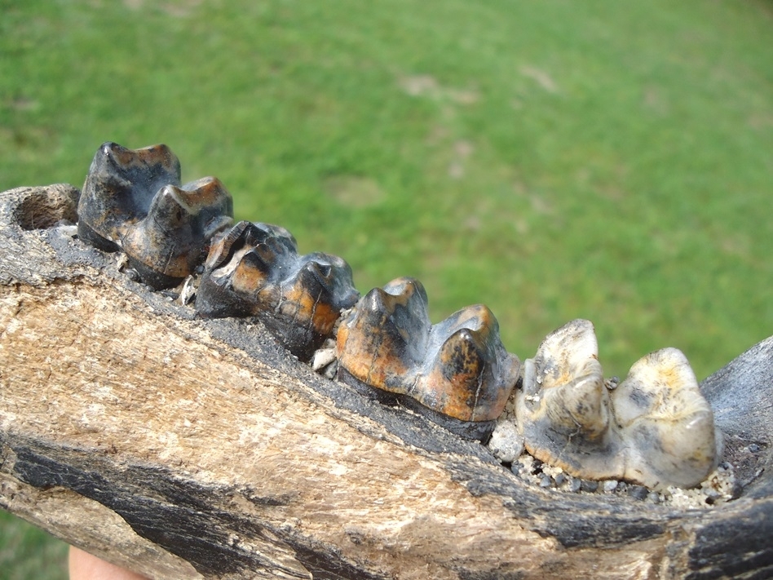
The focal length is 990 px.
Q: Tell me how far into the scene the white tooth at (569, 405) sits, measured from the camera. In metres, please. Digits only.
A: 0.110
